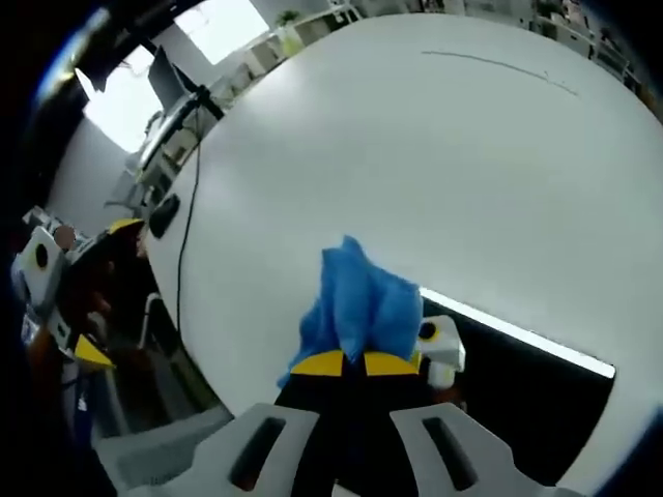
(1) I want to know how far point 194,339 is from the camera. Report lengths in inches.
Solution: 7.8
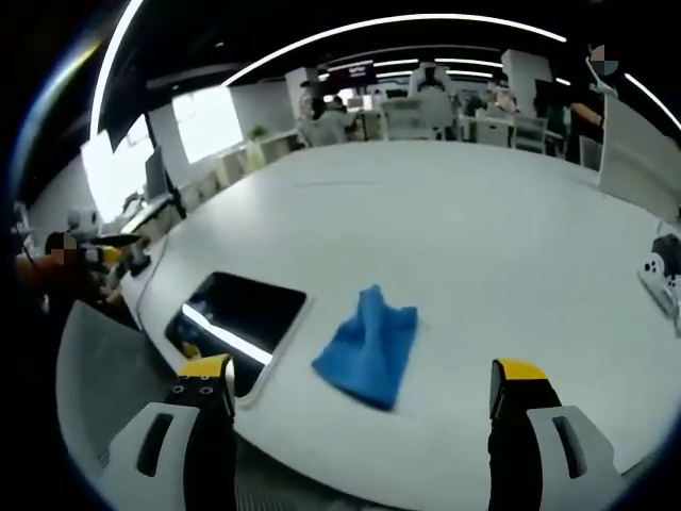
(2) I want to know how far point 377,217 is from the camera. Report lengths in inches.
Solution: 16.3
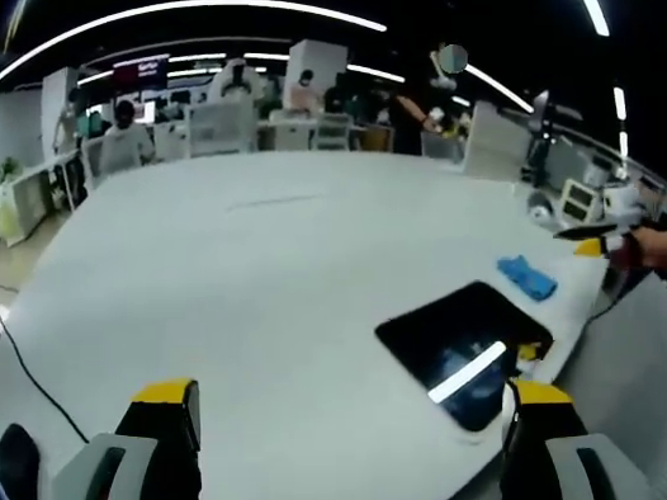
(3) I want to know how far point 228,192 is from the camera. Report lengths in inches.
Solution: 25.4
